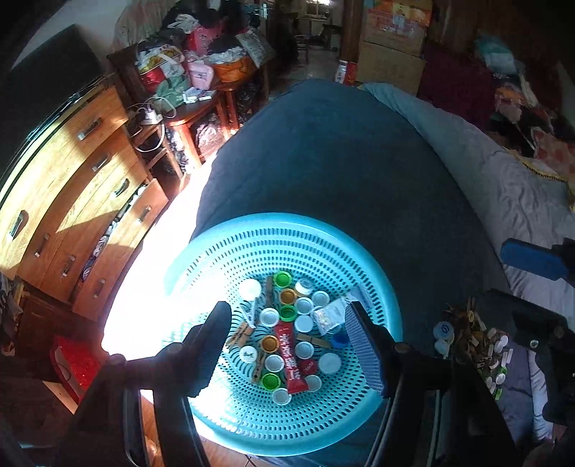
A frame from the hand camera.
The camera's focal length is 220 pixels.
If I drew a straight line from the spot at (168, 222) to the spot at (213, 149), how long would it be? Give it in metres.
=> Best guess: 1.05 m.
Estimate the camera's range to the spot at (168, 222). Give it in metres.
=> 0.46 m or so.
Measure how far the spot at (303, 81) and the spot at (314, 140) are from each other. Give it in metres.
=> Estimated: 0.61 m.
